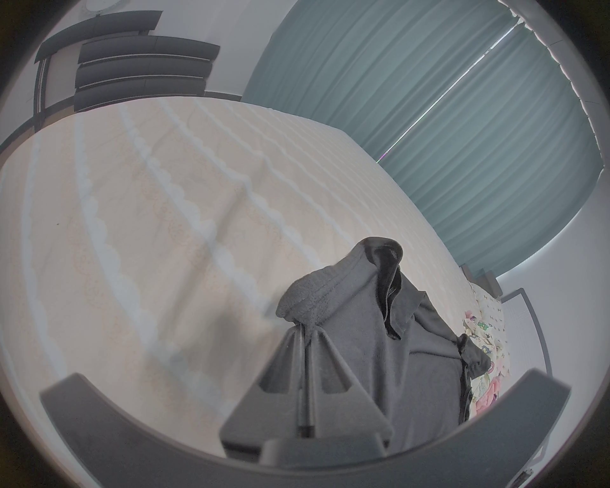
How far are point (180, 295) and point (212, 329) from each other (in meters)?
0.032

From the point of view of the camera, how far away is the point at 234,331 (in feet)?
0.336

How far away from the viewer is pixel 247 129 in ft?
0.897

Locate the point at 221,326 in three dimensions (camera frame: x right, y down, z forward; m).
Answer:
(-0.057, 0.057, 0.100)

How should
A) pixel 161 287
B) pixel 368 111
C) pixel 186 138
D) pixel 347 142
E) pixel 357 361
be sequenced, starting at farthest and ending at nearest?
pixel 368 111
pixel 347 142
pixel 186 138
pixel 357 361
pixel 161 287

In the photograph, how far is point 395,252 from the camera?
0.202 m

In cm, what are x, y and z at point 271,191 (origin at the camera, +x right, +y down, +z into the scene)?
(-4.2, -6.7, 20.3)

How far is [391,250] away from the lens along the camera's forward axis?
0.206 metres

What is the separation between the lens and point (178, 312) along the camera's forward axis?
87 millimetres

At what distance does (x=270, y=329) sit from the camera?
117 millimetres

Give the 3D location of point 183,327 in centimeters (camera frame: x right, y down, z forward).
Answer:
(-7.8, 5.4, 8.5)

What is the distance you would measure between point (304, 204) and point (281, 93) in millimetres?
1840

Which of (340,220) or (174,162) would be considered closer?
(174,162)

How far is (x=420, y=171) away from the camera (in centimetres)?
109.9

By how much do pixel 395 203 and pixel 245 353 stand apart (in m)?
0.656

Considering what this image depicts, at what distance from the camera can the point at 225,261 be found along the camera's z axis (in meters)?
0.125

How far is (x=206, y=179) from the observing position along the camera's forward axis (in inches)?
6.17

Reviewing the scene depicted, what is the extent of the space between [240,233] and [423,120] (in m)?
1.523

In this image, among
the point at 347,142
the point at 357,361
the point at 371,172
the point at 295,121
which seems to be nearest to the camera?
the point at 357,361

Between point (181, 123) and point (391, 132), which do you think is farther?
point (391, 132)

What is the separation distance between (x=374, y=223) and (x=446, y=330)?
0.269 m

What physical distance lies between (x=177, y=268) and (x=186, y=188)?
0.277 feet
